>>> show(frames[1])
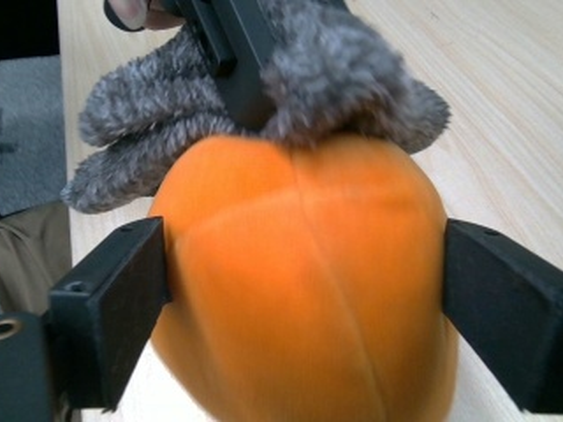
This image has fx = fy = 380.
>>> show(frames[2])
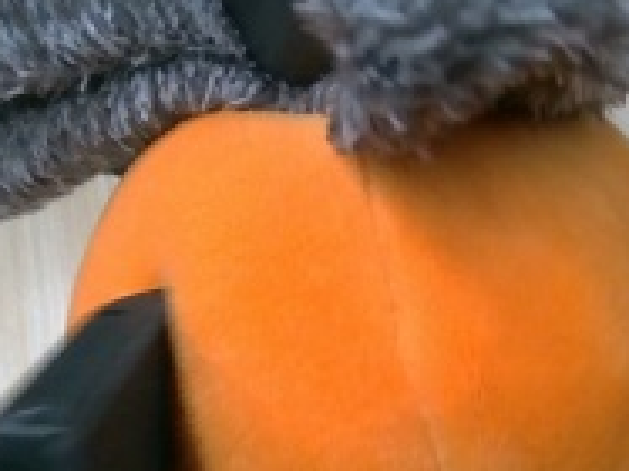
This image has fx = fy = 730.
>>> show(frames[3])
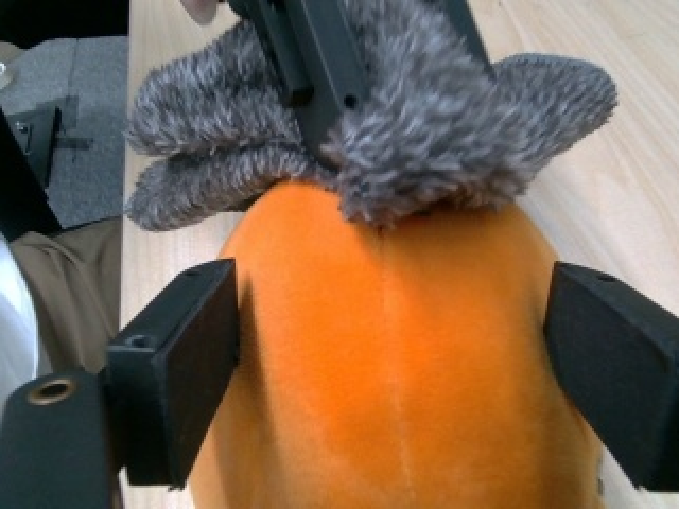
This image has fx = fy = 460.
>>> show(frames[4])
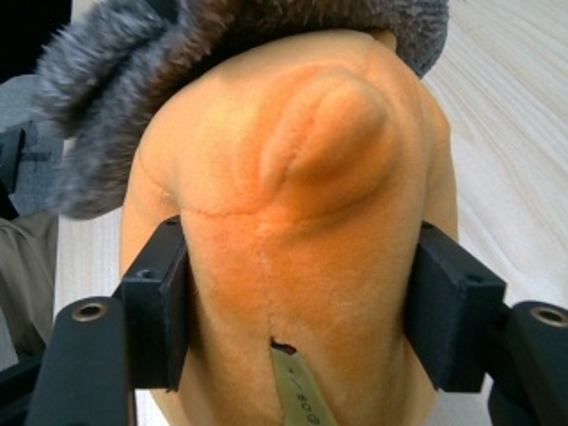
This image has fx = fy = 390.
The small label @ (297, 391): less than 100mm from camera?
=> yes
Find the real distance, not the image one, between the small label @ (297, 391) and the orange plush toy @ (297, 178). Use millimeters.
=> 40
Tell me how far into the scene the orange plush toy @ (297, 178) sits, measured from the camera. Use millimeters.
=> 66
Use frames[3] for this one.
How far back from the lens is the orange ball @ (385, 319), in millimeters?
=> 81
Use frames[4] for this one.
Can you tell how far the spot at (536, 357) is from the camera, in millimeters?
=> 59
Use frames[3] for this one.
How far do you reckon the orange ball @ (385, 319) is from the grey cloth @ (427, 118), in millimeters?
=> 38
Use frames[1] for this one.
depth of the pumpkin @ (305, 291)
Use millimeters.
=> 77
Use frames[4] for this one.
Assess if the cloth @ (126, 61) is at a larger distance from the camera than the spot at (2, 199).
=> no
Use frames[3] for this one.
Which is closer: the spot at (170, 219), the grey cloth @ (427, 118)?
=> grey cloth @ (427, 118)
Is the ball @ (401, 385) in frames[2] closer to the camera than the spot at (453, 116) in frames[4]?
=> yes
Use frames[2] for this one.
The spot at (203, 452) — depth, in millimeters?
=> 78
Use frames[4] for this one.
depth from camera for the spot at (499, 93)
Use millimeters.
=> 269
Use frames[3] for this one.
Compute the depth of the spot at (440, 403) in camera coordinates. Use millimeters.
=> 79
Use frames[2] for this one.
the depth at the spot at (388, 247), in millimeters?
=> 76
